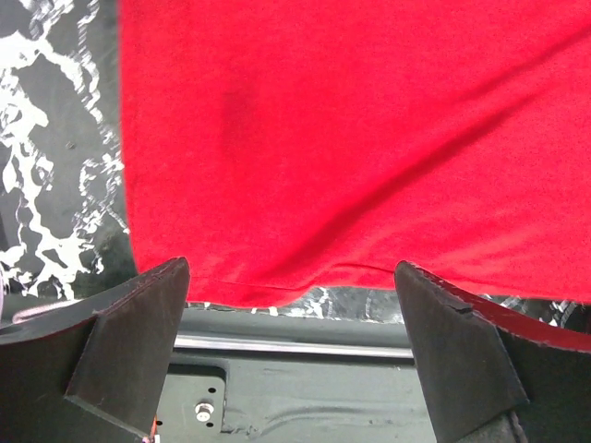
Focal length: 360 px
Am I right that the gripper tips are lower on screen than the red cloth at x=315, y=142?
Yes.
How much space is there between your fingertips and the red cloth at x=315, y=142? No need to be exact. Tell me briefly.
88 mm in a straight line.
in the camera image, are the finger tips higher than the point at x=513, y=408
Yes.
